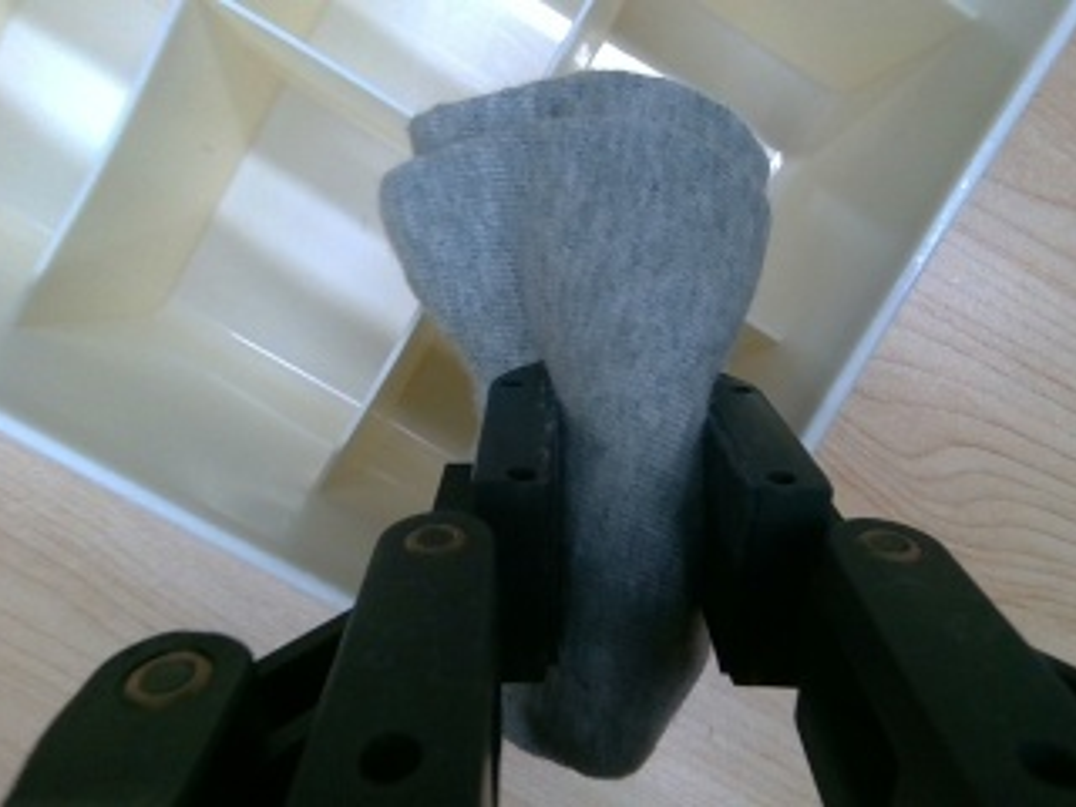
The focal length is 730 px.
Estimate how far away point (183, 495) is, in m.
0.100
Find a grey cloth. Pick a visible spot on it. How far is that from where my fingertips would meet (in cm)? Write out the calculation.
Where the fingertips would meet: at (614, 459), depth ≈ 11.2 cm
Grey cloth: at (576, 210), depth ≈ 9.0 cm
Ahead = object depth - fingertip depth = 9.0 - 11.2 = -2.2 cm
Right of the fingertips ≈ -0.6 cm
Down from the fingertips ≈ -3.2 cm
Total distance = √(ahead² + right² + down²) = √((-2.2)² + (-0.6)² + (-3.2)²) = 3.9 cm
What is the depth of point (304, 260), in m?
0.168
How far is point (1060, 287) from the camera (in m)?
0.178
